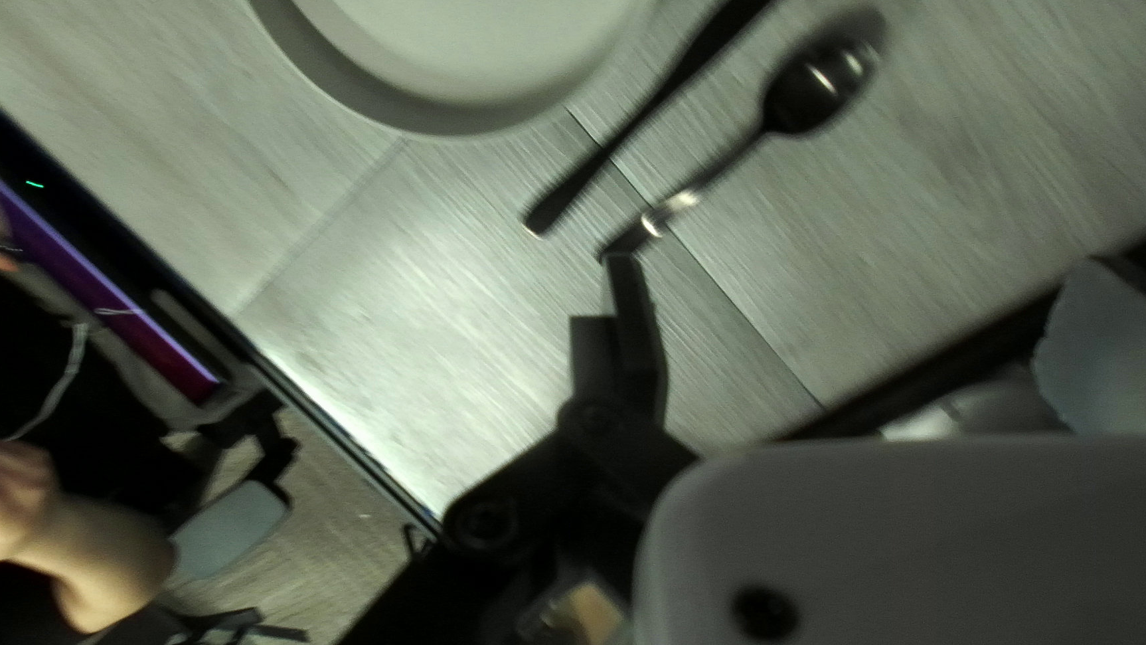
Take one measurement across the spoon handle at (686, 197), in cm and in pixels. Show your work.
Real size ~ 10.1 cm
Opposite edges: (612, 253), (746, 154)
Size in pixels = sqrt((746 - 612)**2 + (253 - 154)**2) = 167 px
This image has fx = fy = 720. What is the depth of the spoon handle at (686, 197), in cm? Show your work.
Depth = focal length * real size / size in pixels = 720 * 10.1 / 167 = 43.5 cm
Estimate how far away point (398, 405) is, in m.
0.55
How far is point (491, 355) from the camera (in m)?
0.51
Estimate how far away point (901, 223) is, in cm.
41.7
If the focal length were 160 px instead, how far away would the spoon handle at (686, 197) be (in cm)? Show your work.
Depth = focal length * real size / size in pixels = 160 * 10.1 / 167 = 9.7 cm
